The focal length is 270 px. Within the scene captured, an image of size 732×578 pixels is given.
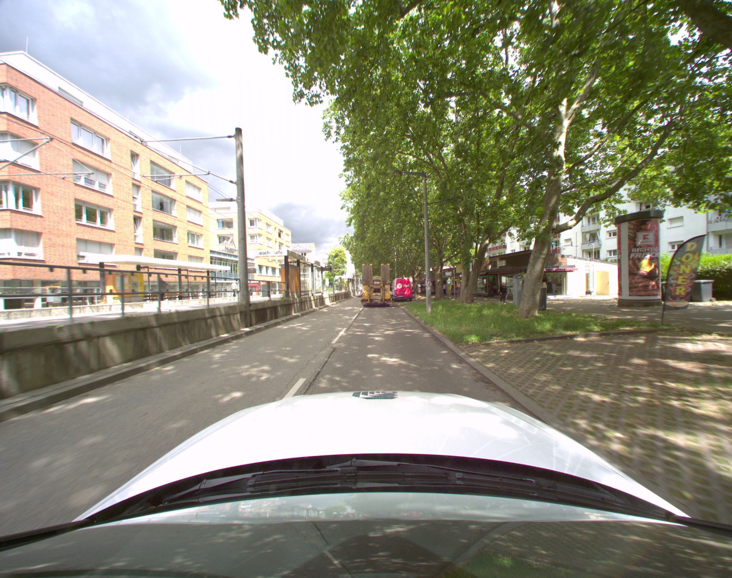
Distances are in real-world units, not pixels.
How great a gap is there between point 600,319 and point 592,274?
17577mm

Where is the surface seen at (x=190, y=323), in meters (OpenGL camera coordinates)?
(-4.59, -0.90, -6.95)

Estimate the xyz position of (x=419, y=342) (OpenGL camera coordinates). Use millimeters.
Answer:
(1370, -1545, -7750)

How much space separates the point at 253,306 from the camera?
10.5 m

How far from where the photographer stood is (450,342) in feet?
24.2

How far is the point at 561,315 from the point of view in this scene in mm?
9499

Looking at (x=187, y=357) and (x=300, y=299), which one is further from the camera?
(x=300, y=299)

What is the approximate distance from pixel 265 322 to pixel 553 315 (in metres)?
11.1

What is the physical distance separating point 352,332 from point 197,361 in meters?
4.99

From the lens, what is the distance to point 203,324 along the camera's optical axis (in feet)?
24.6

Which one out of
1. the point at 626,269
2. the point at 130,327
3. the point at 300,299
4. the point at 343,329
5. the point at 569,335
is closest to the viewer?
the point at 130,327

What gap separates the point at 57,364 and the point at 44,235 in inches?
837

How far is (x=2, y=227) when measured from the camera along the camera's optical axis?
51.9 feet

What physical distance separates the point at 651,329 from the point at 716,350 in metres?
1.90

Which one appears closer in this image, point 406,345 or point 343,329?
point 406,345

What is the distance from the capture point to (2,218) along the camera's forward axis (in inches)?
622

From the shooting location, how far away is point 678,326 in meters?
6.86

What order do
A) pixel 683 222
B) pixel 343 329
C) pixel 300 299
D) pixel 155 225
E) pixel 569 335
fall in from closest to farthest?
pixel 569 335, pixel 343 329, pixel 300 299, pixel 155 225, pixel 683 222

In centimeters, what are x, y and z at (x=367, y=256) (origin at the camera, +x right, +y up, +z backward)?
(-48, 375, -3326)

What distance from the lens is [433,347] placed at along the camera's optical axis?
7163 mm

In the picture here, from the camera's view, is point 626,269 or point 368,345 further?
point 626,269

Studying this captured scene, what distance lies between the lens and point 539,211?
8770 millimetres

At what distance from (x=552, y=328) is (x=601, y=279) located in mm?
20569
